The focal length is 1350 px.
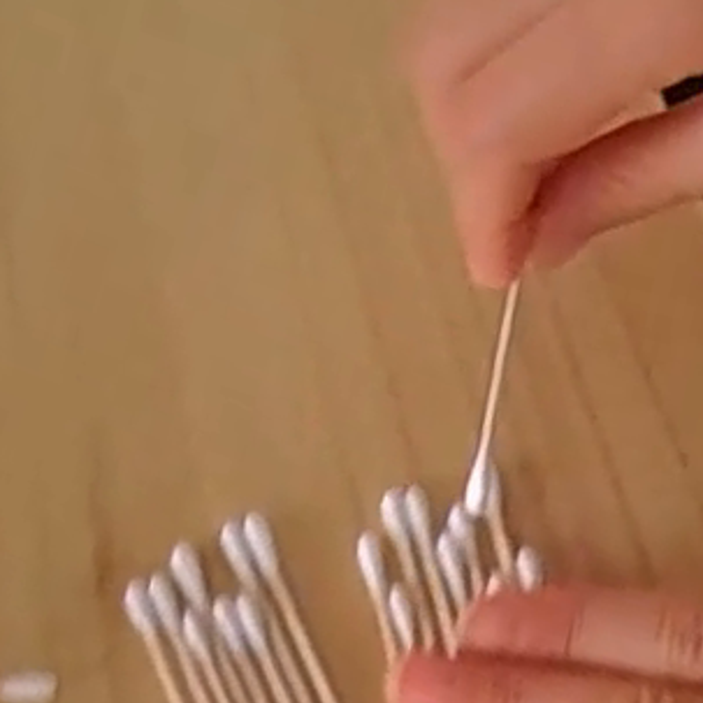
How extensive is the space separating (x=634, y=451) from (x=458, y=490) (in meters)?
0.042

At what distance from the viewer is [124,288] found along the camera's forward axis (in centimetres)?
32.0

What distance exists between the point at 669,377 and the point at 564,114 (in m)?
0.105

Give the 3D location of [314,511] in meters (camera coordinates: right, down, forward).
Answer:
(-0.008, 0.035, 0.303)

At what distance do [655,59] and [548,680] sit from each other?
0.422 ft

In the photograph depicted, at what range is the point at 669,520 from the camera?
11.88 inches

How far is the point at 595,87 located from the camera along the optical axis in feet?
0.723

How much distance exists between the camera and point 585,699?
10.87 inches

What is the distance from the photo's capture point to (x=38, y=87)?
1.091 ft

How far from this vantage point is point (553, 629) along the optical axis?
0.926 feet

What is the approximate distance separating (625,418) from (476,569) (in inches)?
1.96

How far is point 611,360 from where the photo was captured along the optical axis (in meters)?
0.314

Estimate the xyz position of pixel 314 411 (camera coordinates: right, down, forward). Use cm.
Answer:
(-0.9, 1.3, 31.2)

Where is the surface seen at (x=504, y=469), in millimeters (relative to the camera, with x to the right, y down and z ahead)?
(34, 26, 306)

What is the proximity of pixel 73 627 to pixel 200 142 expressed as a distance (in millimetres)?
118

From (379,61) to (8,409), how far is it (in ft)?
0.414

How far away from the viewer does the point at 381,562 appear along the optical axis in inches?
11.64

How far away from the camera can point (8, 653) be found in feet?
0.961
